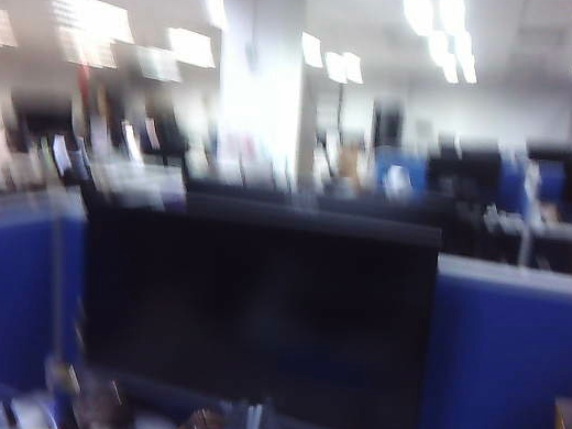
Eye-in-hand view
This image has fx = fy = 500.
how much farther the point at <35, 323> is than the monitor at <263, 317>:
33 cm
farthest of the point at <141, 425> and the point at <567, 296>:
The point at <141, 425>
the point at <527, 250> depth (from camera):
252 cm
